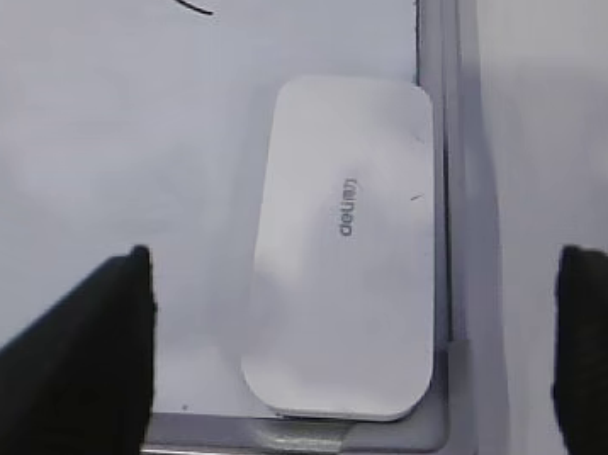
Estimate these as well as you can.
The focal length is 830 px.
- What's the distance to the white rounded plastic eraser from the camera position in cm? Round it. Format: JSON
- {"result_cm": 29}
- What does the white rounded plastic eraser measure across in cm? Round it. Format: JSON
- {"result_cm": 6}
